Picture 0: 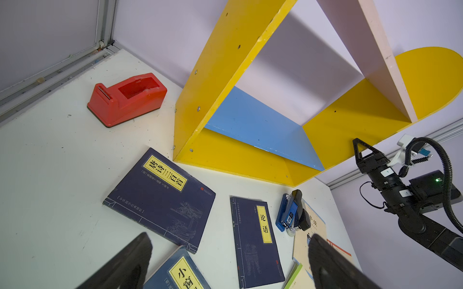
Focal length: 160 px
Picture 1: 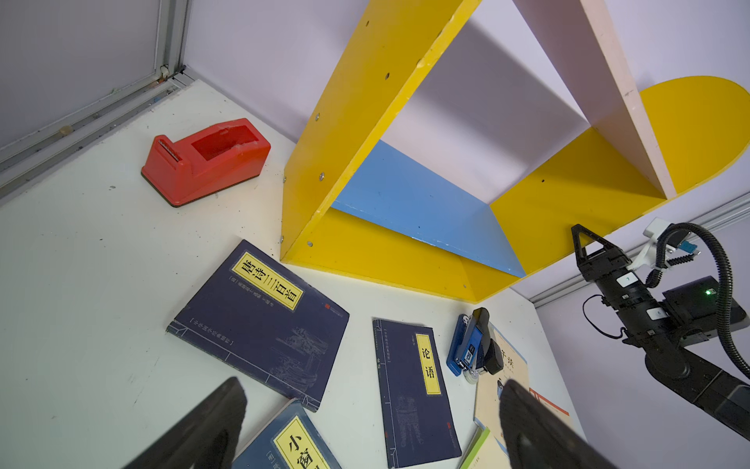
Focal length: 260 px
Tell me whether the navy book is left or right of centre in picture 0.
left
